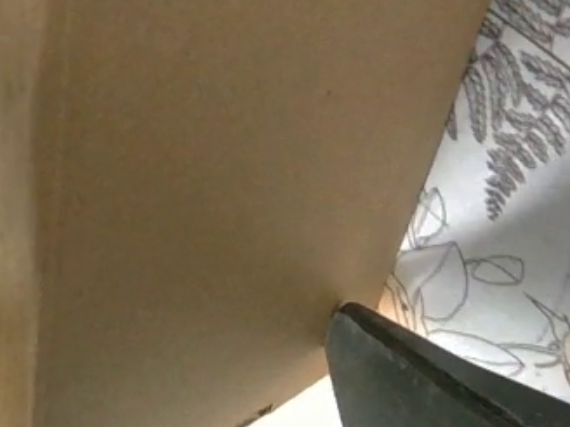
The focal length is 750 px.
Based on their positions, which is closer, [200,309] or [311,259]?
[200,309]

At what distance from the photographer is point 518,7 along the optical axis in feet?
0.443

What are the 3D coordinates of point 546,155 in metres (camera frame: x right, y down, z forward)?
(0.043, -0.010, 0.139)

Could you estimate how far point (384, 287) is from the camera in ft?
0.548

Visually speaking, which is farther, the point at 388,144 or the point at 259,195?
the point at 388,144

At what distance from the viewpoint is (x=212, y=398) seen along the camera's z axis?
0.125 m

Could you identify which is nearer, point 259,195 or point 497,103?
point 259,195

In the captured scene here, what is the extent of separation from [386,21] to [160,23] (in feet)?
0.150

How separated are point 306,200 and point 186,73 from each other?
4.0 centimetres

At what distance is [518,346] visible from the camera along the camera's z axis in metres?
0.152

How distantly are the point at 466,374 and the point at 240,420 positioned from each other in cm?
4.7

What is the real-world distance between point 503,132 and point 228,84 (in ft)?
0.226

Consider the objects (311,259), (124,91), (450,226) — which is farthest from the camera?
(450,226)

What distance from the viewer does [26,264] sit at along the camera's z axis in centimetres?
7.9

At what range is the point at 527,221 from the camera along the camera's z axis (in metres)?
0.144

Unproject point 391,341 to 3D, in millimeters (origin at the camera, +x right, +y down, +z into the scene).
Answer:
(16, 20, 123)

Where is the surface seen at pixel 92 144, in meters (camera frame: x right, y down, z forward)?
(-0.020, -0.007, 0.076)

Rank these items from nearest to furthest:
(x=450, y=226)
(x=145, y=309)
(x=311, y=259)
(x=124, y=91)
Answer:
(x=124, y=91) < (x=145, y=309) < (x=311, y=259) < (x=450, y=226)

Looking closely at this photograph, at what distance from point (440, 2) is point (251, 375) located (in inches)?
2.67

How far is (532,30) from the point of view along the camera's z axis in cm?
13.5

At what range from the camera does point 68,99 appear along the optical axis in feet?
0.232

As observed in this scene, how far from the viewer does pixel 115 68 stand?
73 mm
